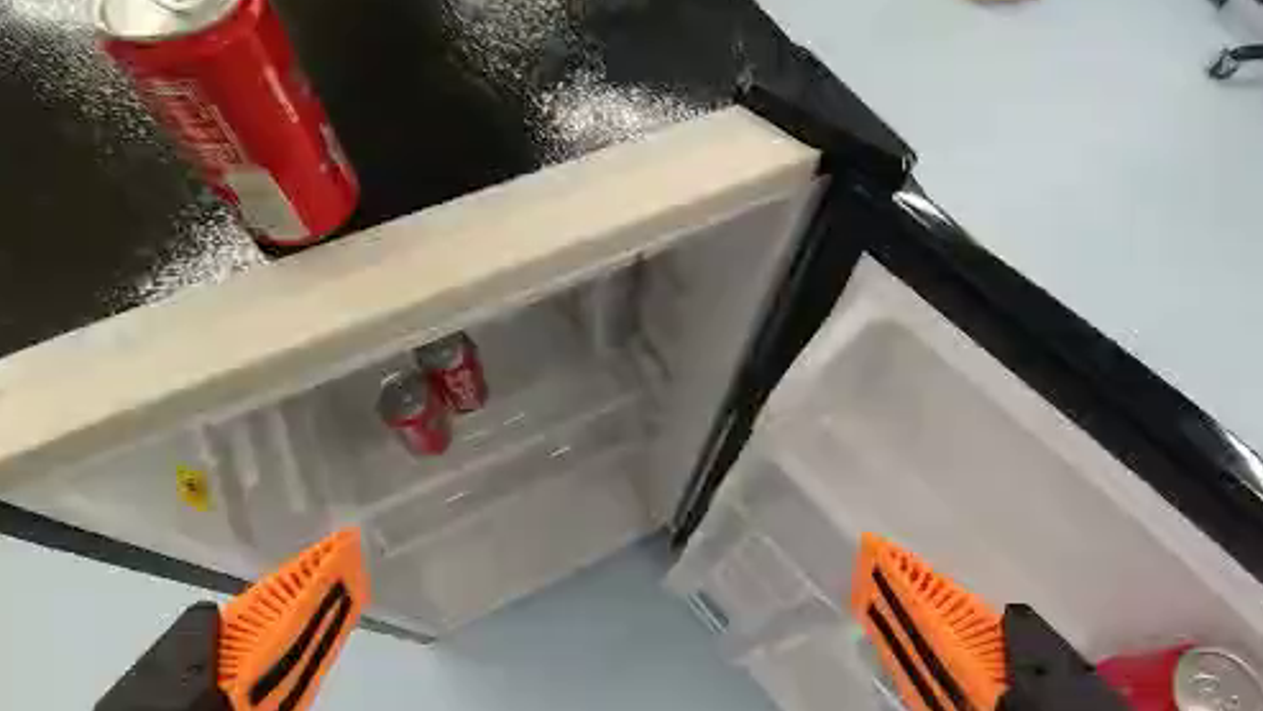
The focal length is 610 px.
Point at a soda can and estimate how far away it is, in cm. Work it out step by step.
Location: (233, 93)
Endpoints: (171, 139), (289, 44)
Apparent size = sqrt((289 - 171)^2 + (139 - 44)^2) = 151 px
Actual size: about 5.7 cm
Depth = focal length * actual size / apparent size = 610 * 5.7 / 151 = 23.0 cm
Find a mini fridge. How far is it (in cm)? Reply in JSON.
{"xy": [359, 274], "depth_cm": 27.7}
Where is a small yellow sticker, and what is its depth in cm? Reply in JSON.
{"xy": [195, 489], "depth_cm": 39.7}
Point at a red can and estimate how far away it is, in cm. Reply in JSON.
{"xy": [1192, 709], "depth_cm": 27.2}
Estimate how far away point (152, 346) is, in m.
0.26
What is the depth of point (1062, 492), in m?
0.31
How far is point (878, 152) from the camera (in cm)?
29.9
